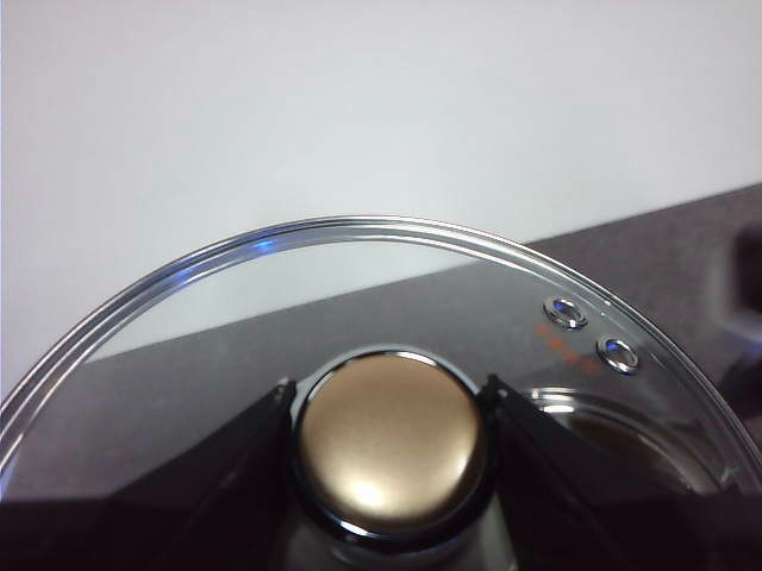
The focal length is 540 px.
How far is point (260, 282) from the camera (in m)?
0.836
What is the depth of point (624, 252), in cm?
88.8
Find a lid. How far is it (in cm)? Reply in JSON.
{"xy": [366, 326], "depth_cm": 77.2}
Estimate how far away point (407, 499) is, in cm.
9.5
